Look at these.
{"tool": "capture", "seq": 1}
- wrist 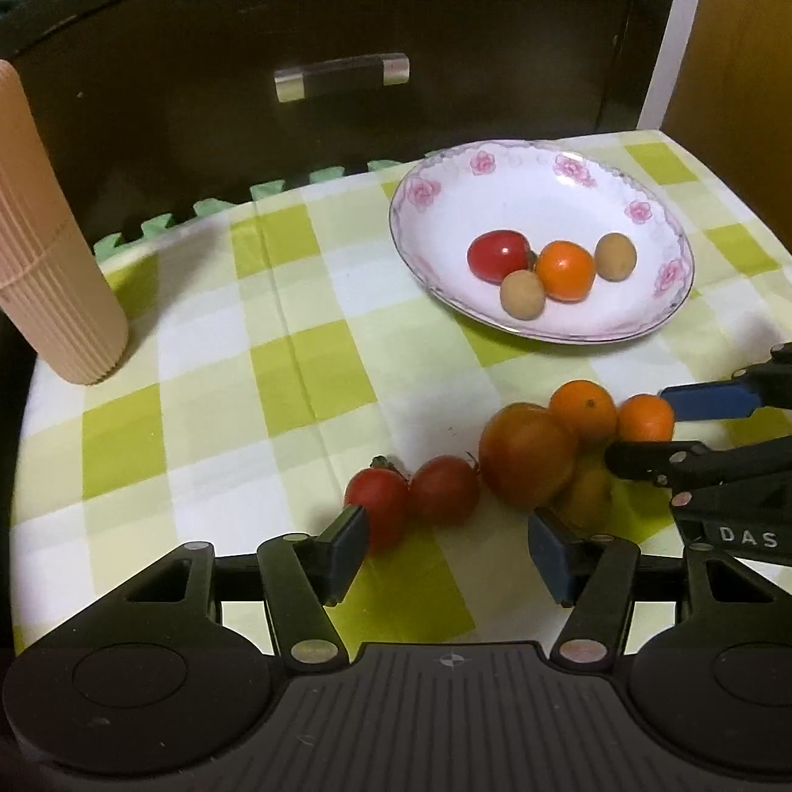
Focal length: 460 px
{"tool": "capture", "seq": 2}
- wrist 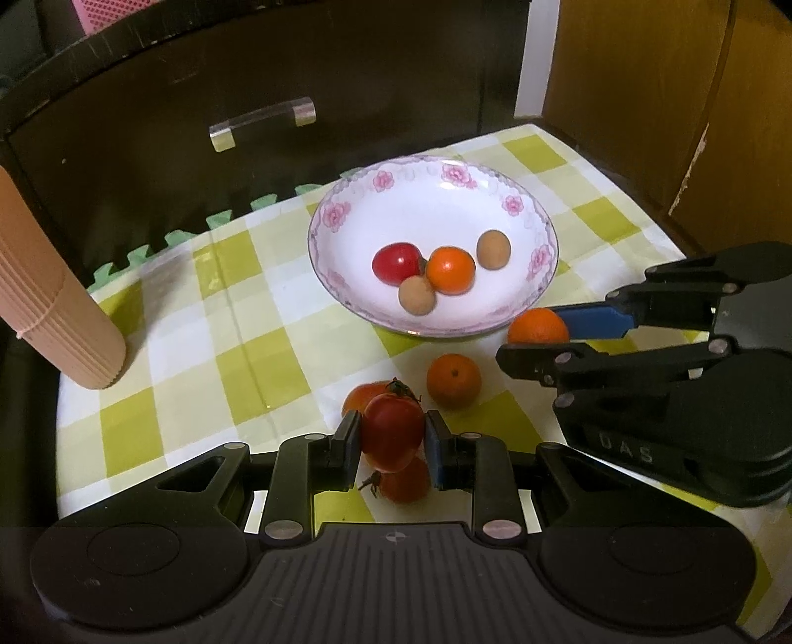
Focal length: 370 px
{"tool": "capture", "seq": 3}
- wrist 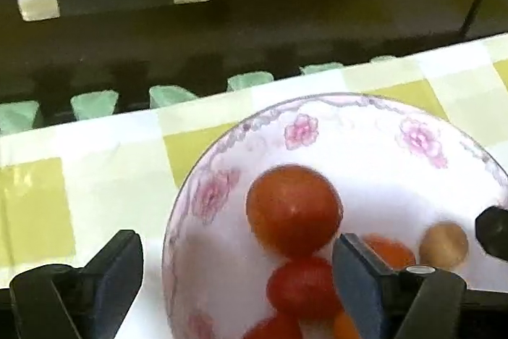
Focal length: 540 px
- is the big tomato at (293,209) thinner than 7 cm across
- yes
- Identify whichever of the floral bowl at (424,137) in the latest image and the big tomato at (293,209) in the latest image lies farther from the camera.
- the floral bowl
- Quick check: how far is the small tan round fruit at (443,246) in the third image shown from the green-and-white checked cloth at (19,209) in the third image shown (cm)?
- approximately 21.0 cm
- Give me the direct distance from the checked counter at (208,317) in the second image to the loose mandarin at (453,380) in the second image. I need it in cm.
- approximately 18.8 cm
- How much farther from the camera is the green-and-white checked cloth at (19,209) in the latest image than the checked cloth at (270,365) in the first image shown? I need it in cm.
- 3.4 cm
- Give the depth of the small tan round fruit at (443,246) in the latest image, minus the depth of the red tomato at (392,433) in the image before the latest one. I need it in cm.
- 10.2 cm
